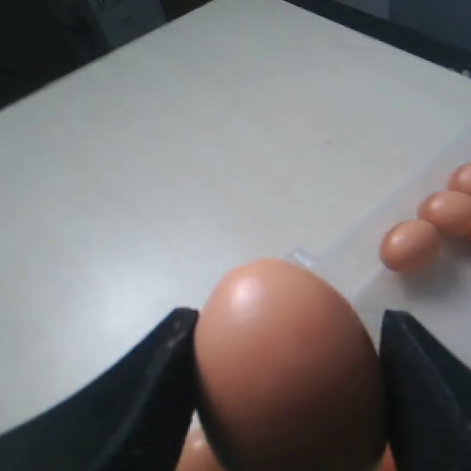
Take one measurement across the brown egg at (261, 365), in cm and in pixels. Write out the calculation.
Real size ≈ 3.9 cm
Opposite edges: (197, 365), (379, 365)
Apparent size = 379 - 197 = 182 px
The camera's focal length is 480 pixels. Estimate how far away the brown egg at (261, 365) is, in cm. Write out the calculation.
Depth = focal length * real size / apparent size = 480 * 3.9 / 182 = 10.3 cm
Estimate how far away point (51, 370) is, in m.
0.419
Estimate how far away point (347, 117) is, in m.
0.594
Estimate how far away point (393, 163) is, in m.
0.531
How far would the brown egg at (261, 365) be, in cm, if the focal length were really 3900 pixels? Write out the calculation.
Depth = focal length * real size / apparent size = 3900 * 3.9 / 182 = 83.6 cm
